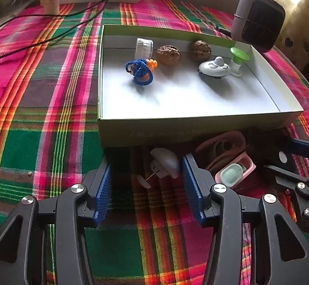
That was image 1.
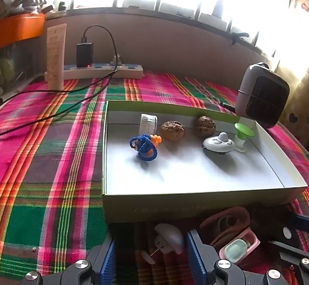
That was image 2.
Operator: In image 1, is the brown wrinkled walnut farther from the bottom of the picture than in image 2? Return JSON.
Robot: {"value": "yes"}
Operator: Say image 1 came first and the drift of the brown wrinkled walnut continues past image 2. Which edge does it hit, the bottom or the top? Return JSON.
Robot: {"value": "the bottom"}
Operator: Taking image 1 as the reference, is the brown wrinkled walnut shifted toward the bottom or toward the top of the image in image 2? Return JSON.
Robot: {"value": "toward the bottom"}
